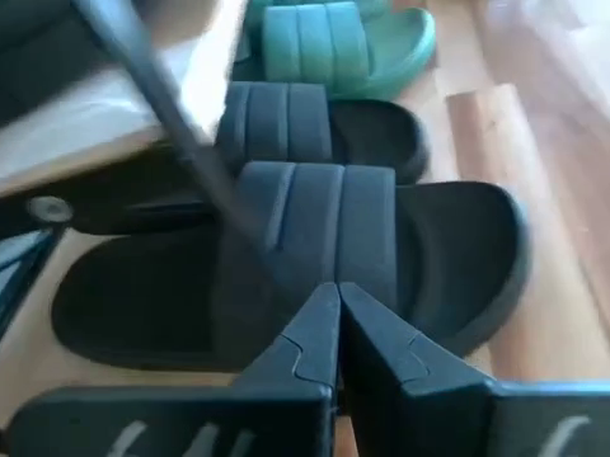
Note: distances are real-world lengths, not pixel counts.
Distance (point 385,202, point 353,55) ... 150 millimetres
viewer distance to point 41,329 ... 275 millimetres
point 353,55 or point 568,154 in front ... Point 568,154
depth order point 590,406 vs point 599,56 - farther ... Point 599,56
